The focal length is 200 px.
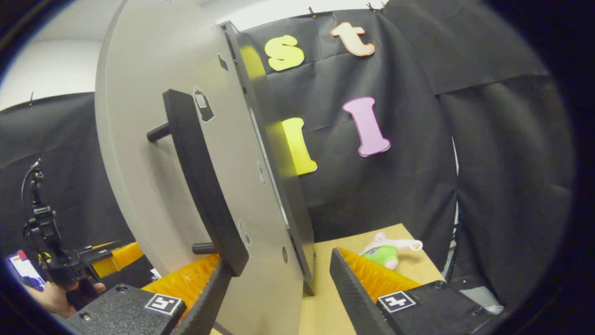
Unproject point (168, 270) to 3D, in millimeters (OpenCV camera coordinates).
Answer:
(-75, 69, 85)

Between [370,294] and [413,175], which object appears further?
[413,175]

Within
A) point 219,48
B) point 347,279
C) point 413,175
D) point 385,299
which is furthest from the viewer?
point 413,175

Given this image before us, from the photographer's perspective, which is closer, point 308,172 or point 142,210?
point 142,210

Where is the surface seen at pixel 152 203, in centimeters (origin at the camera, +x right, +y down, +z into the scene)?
(-8.4, 2.4, 9.3)

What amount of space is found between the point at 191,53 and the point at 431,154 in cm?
98.3

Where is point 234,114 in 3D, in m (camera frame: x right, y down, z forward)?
(-0.102, -0.100, 0.311)

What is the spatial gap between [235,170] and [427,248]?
114.4 cm

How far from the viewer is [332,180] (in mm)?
923

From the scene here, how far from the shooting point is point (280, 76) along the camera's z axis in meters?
0.945

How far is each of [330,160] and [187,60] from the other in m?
0.801

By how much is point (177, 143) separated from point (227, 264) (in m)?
0.088

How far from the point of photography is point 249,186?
278 millimetres

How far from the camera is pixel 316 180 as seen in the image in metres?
0.933

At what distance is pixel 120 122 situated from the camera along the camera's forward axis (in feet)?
0.257

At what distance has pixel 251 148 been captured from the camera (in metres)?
0.352

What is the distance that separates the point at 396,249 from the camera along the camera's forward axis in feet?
1.592

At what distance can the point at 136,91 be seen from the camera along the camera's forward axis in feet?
0.306

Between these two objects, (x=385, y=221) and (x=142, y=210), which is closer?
(x=142, y=210)

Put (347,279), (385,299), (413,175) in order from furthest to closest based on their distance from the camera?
(413,175) → (347,279) → (385,299)

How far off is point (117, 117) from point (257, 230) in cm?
23.1

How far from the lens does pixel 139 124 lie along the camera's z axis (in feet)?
0.310

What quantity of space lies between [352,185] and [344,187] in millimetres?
36
